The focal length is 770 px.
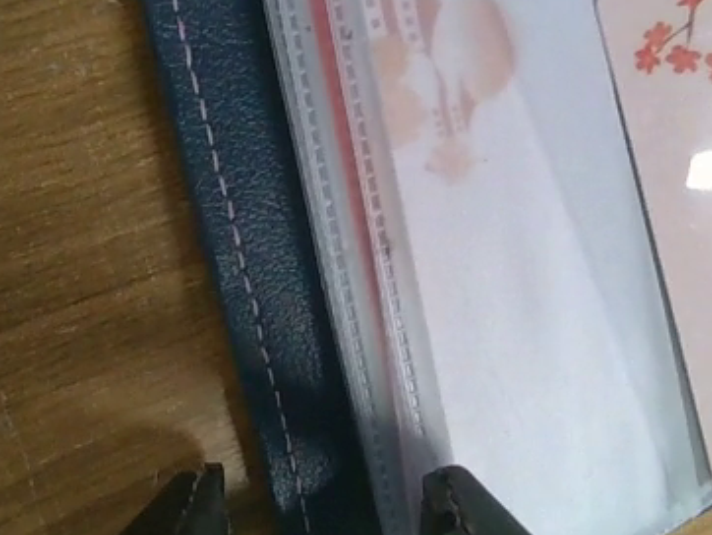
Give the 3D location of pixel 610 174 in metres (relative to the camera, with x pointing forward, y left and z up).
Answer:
(0.102, -0.033, 0.012)

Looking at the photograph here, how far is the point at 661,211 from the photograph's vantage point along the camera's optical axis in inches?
4.10

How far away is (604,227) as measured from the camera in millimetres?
102

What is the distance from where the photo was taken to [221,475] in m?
0.10

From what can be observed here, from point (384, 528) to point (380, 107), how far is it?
53mm

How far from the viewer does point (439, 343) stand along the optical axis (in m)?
0.10

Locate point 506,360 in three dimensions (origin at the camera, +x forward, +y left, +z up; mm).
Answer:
(99, -19, -12)

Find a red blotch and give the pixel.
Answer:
[484, 48]

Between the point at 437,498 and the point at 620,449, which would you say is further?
the point at 620,449

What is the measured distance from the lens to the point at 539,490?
0.10m

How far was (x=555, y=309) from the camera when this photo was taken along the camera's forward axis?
3.98 inches

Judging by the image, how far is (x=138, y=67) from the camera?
8.7 cm

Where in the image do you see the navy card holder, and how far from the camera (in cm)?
(246, 254), 8.9 cm

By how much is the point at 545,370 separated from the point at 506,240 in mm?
19

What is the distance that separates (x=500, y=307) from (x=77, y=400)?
0.172ft

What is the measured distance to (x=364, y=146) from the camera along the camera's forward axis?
0.286ft

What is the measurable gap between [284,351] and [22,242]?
0.106 feet

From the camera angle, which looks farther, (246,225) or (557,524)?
(557,524)
